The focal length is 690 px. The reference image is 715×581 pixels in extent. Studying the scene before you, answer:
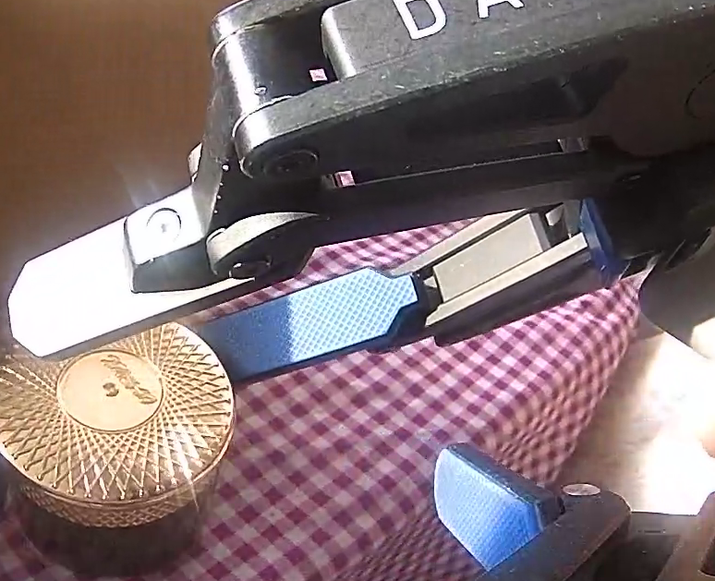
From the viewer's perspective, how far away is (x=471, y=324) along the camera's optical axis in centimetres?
14.8

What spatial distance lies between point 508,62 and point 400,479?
0.479 ft

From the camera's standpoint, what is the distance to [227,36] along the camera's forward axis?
0.235 feet

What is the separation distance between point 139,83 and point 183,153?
0.037m

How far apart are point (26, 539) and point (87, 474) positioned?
0.045 metres

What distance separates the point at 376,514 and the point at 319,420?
33mm

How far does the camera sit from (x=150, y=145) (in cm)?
20.5

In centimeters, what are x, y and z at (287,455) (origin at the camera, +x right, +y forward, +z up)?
(-1.8, 18.7, -4.5)

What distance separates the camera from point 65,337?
10.2cm

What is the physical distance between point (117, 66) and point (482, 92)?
140 mm

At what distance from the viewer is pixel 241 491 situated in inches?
6.86

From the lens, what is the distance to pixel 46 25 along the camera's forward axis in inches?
5.95

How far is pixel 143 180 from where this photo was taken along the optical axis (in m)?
0.213

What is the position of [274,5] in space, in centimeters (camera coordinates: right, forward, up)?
(-0.8, 7.1, 3.1)

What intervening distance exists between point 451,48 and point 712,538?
7.1 cm

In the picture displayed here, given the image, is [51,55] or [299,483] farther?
[299,483]

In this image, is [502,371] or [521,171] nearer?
[521,171]

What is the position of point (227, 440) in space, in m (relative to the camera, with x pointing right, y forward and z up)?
(-0.025, 0.133, -0.030)

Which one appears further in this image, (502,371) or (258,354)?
(502,371)

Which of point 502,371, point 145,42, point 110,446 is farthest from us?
point 502,371

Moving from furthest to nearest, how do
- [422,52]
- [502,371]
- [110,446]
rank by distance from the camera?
[502,371]
[110,446]
[422,52]

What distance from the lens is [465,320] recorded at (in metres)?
0.147

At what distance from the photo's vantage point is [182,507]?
0.427 feet
